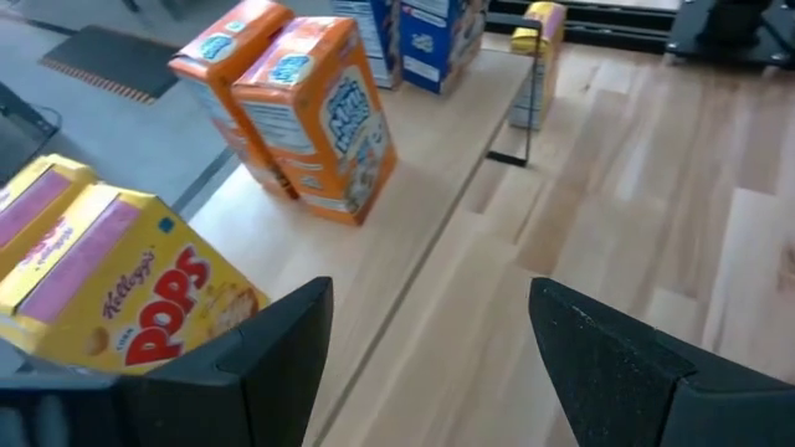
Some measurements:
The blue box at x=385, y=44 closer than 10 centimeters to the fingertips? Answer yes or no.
no
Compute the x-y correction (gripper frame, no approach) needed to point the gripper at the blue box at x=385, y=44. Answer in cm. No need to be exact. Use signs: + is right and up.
[-2, 8]
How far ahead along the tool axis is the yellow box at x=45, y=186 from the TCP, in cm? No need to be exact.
9
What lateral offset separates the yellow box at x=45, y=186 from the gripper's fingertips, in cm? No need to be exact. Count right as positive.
-18
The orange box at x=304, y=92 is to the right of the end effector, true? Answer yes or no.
no
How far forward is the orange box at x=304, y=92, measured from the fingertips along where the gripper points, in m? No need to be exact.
0.12
